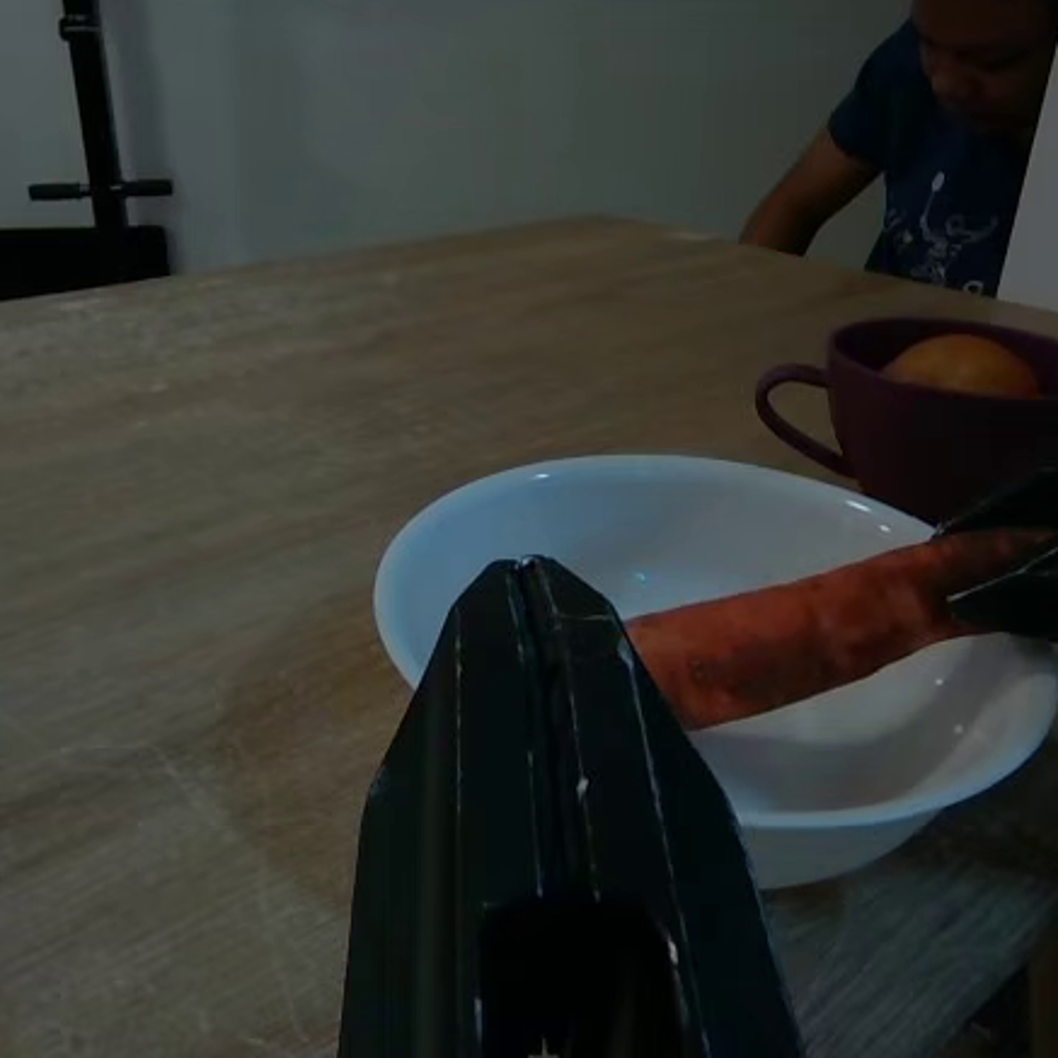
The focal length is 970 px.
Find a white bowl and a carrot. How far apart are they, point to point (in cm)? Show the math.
White bowl: at (838, 778), depth ~ 23.9 cm
Carrot: at (742, 657), depth ~ 21.4 cm
Gap in the image plane ~ 4.8 cm
Depth gap = 23.9 - 21.4 = 2.5 cm
Distance = sqrt(gap in the image plane**2 + depth gap**2) = sqrt(4.8**2 + 2.5**2) = 5.4 cm
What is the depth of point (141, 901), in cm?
21.0
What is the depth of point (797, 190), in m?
1.053
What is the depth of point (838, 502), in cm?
28.2
